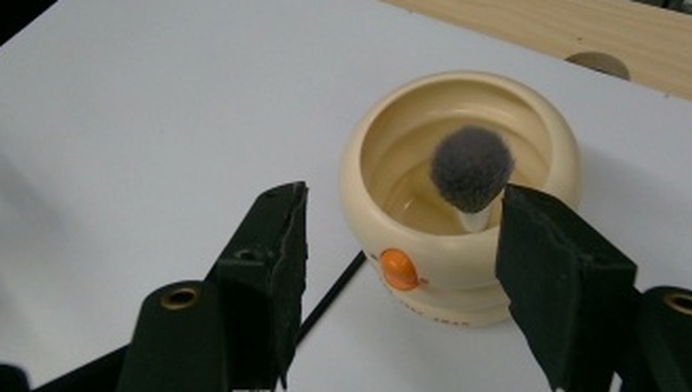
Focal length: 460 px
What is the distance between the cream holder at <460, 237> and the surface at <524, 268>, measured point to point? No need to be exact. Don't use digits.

three inches

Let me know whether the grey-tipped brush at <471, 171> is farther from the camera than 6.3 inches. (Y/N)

N

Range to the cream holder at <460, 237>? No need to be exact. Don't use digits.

seven inches

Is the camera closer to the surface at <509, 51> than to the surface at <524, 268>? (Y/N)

N

